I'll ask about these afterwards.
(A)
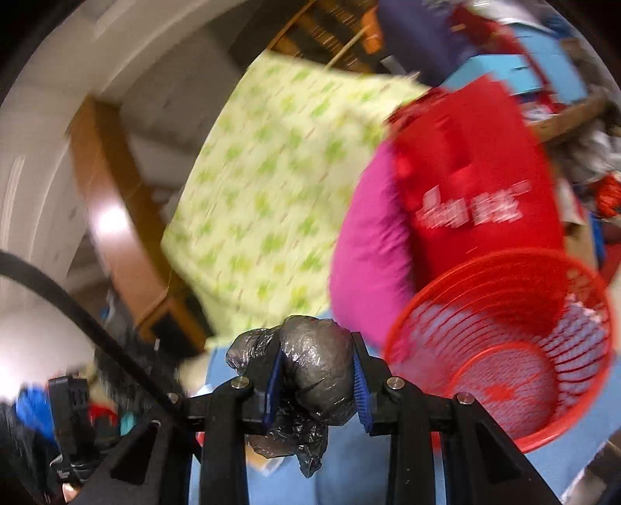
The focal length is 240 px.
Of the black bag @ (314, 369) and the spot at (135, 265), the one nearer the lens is the black bag @ (314, 369).
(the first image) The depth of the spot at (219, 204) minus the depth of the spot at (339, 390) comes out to 106.7cm.
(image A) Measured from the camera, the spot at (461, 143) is 23.0cm away.
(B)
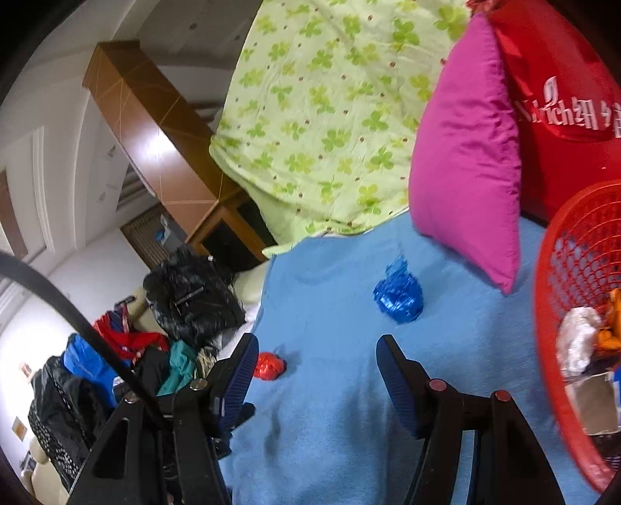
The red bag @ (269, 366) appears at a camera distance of 44.4cm.
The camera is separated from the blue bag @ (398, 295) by 32.1cm.
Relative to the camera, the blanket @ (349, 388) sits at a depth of 31.7cm.
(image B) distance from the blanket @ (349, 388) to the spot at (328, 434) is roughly 7.7cm
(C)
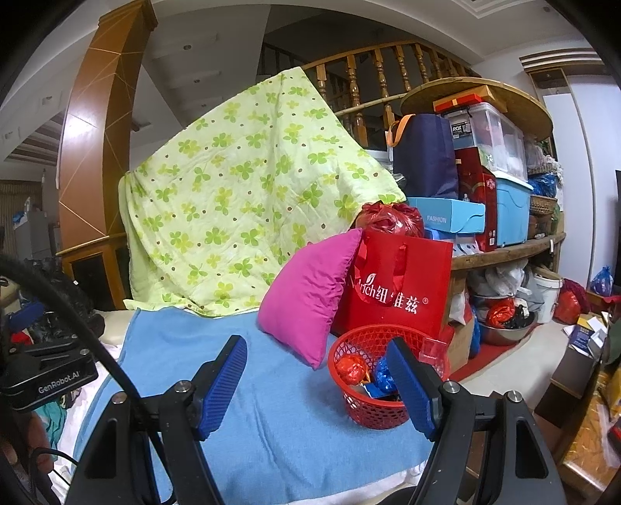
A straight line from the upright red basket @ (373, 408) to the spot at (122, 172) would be 164.6cm long.
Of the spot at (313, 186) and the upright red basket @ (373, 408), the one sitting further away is the spot at (313, 186).
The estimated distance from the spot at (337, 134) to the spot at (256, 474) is 127.4cm.
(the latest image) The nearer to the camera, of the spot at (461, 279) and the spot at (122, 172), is the spot at (461, 279).
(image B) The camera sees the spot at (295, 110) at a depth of 88.6cm.
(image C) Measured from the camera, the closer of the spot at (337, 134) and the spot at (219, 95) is the spot at (337, 134).
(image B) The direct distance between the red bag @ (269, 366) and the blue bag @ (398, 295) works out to 28.7cm.
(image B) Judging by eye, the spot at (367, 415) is 25.9cm from the camera.
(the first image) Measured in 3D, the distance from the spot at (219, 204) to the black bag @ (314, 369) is 125.3cm.
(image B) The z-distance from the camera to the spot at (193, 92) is 226.4cm.
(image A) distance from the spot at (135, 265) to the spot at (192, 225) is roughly 41.5cm
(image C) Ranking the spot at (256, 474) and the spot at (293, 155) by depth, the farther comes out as the spot at (293, 155).
